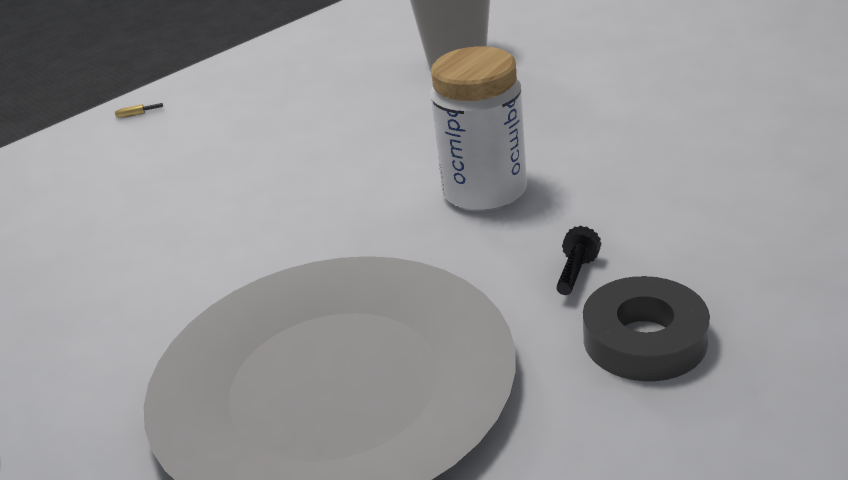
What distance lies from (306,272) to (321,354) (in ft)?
0.24

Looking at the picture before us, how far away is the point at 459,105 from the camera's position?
0.63m

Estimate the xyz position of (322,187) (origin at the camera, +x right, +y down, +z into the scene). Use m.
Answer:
(-0.079, -0.041, 0.731)

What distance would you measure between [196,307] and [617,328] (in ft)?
0.91

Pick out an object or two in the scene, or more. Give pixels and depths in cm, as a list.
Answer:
- bolt (577, 254): 59.5 cm

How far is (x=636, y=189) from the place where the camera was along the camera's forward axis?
2.225 feet

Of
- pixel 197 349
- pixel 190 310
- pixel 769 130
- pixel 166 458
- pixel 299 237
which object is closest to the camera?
pixel 166 458

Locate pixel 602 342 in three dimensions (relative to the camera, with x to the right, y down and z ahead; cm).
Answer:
(9.9, 5.7, 52.2)

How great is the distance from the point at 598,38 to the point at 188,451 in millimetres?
582

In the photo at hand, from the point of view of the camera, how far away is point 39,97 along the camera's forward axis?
249.0 centimetres

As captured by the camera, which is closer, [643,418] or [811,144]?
[643,418]

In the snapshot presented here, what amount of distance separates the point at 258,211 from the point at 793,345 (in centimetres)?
38.9

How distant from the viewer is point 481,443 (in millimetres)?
496

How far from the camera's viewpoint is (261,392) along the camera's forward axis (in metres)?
0.54

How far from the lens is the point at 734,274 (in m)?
0.59

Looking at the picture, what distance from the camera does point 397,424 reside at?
0.51m

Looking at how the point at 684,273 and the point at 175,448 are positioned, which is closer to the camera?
the point at 175,448

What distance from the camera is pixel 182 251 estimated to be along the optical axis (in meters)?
0.68
